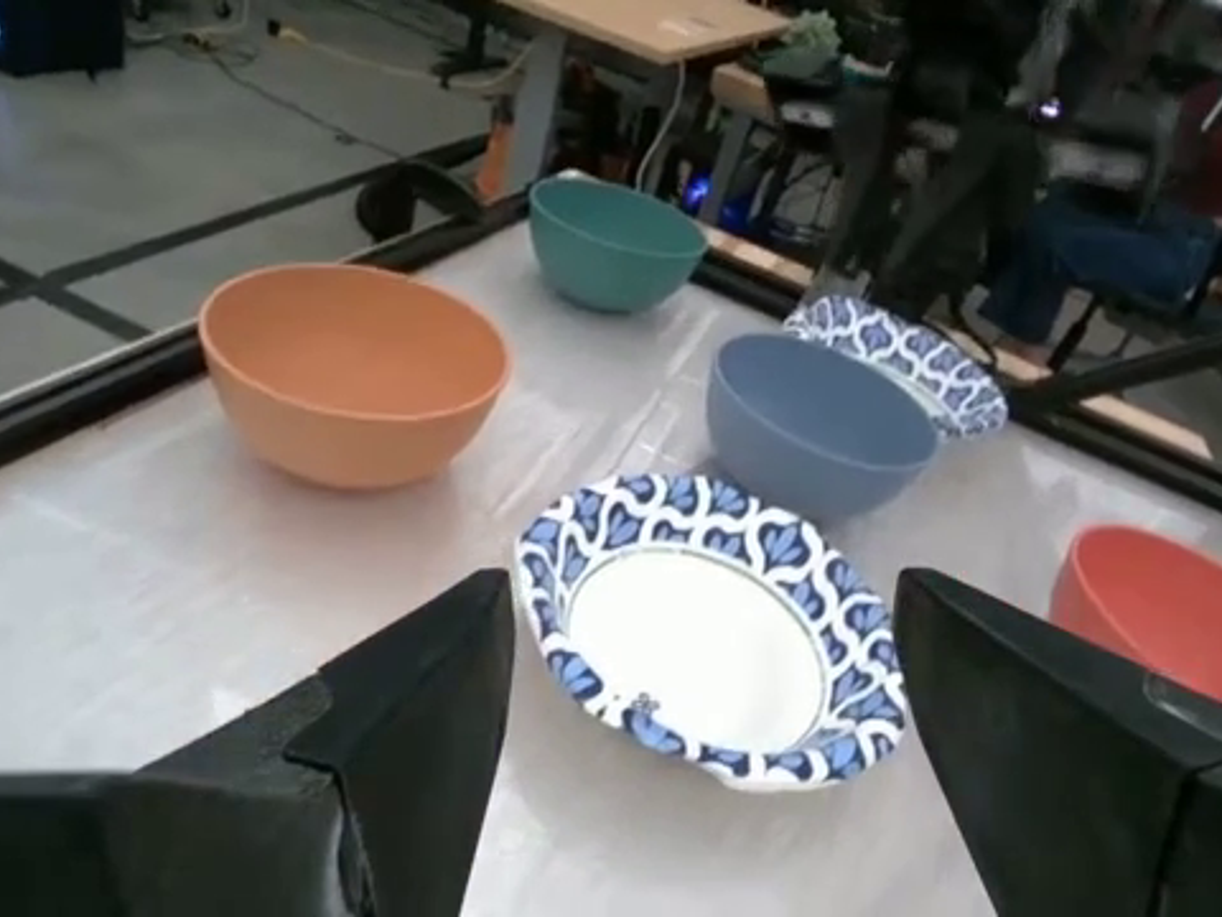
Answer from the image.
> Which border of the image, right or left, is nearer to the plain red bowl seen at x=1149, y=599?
Right.
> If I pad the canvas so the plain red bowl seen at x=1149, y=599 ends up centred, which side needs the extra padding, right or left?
Right.
